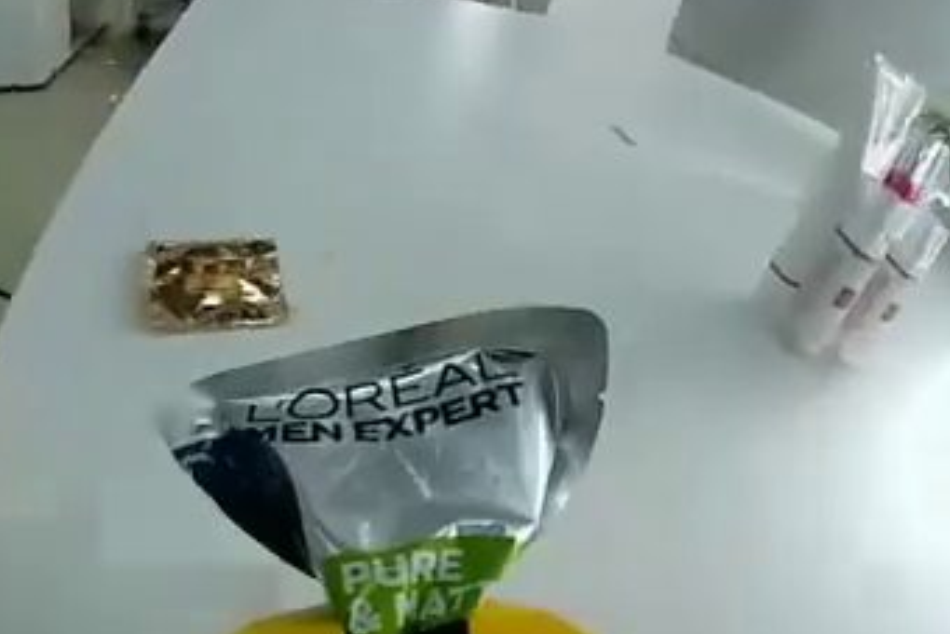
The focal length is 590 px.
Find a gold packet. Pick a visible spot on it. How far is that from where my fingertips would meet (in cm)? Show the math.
Where the fingertips would meet: at (382, 558), depth ≈ 12.4 cm
Gold packet: at (216, 286), depth ≈ 24.3 cm
Forward = object depth - fingertip depth = 24.3 - 12.4 = 11.9 cm
Right of the fingertips ≈ -7.3 cm
Down from the fingertips ≈ -6.9 cm
Total distance = √(forward² + right² + down²) = √(11.9² + (-7.3)² + (-6.9)²) = 15.6 cm
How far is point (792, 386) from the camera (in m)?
0.28
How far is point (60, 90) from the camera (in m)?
1.94
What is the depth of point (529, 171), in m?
0.40
